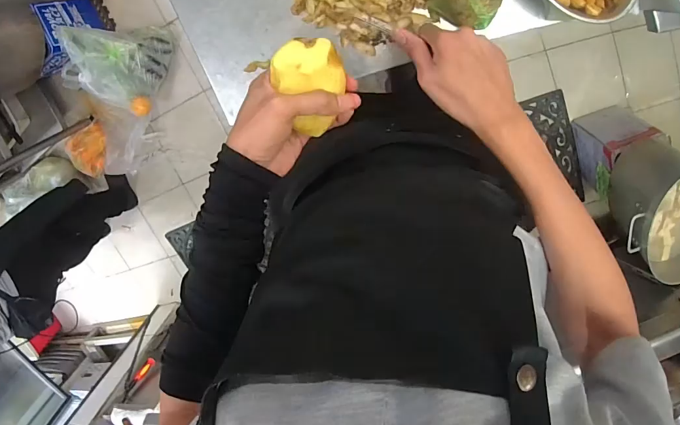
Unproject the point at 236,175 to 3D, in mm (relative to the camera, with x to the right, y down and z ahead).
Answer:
(-91, -33, 347)

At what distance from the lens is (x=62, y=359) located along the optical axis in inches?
80.31

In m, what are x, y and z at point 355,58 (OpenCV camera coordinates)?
(0.026, -0.196, 0.490)

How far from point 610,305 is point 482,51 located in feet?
0.891

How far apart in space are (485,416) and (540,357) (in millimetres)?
47

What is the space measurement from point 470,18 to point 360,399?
39.8 centimetres

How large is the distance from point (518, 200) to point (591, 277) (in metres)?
0.115

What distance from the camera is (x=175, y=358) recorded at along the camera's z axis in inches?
14.31

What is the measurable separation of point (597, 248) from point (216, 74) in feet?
1.680

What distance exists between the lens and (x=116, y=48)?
1.127m

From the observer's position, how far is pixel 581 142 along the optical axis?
48.17 inches

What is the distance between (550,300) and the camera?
39.2 cm

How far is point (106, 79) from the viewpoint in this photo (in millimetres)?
1175

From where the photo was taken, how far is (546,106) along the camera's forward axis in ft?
4.146

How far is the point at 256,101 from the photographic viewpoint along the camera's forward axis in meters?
0.348

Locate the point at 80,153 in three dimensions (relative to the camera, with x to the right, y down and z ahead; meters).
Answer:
(-1.143, -0.283, 1.513)

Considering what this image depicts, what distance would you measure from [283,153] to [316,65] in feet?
0.295

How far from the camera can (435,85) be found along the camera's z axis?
1.238 ft
